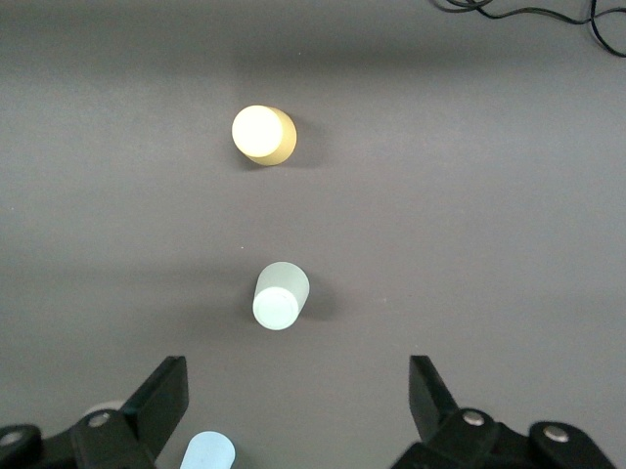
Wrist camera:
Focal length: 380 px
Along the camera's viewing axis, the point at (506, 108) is 495 millimetres out.
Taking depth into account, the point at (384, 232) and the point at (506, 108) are 226 millimetres apart.
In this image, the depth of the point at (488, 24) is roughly 477 millimetres.
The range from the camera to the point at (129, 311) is 561 millimetres.
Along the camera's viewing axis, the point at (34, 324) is 570 millimetres out.
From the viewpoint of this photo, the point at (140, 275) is 550 millimetres away.
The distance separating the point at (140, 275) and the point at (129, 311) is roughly 60 millimetres.
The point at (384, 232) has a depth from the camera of 529 millimetres.
